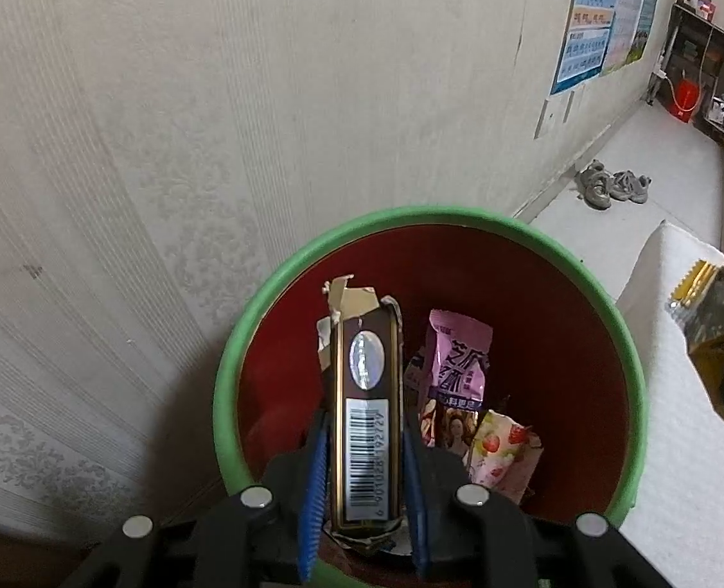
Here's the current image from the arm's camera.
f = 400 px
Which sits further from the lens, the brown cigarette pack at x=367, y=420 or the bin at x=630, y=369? bin
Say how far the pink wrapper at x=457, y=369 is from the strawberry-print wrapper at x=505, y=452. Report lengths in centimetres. 7.5
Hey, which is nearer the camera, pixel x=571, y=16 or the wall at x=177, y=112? wall at x=177, y=112
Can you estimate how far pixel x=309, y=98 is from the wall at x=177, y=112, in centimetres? 10.8
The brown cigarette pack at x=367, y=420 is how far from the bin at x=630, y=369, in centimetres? 17.9
